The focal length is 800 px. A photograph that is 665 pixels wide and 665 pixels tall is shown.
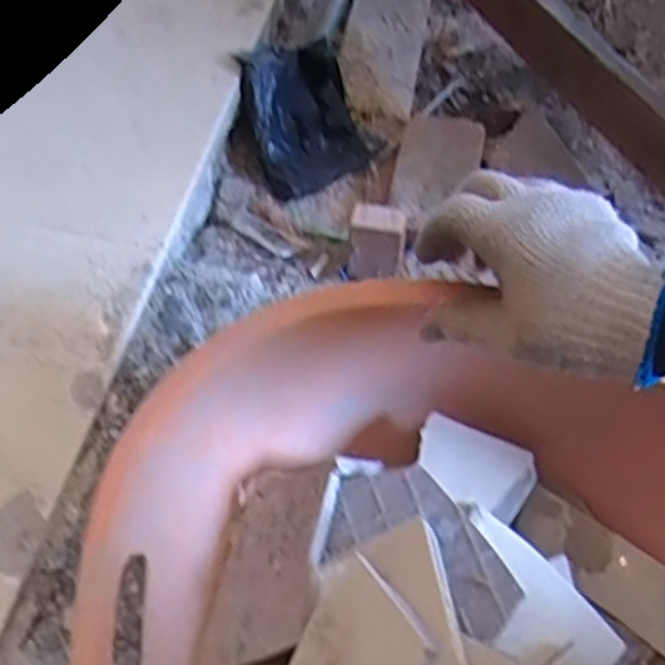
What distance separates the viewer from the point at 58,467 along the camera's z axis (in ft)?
1.97

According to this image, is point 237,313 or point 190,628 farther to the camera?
point 237,313

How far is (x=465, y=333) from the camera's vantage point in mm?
456

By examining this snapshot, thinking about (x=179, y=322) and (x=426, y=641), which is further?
(x=179, y=322)

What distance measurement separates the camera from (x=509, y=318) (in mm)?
435

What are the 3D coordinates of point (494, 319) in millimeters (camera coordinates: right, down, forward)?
(90, -7, 442)

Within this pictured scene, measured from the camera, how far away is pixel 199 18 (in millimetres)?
910

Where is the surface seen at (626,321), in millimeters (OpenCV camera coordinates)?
(152, -6, 406)

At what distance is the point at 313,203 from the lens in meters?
0.88

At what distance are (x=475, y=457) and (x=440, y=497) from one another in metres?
0.05

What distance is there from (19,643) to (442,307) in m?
0.36

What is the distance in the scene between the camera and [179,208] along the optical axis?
29.80 inches

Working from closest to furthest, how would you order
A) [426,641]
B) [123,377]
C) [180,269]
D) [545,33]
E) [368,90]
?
[426,641] → [123,377] → [180,269] → [545,33] → [368,90]

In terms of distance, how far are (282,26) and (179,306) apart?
53.0cm

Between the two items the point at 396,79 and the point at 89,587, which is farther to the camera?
the point at 396,79

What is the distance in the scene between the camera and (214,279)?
72.2 cm

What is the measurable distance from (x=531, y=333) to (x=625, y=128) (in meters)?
0.42

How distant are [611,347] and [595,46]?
0.47 metres

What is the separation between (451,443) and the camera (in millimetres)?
553

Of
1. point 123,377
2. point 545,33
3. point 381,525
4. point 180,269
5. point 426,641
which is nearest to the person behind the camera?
point 426,641

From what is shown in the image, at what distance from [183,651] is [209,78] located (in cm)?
59.6

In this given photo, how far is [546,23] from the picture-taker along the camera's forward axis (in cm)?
80.9

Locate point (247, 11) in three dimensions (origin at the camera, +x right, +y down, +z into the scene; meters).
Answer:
(-0.100, -0.375, 0.928)
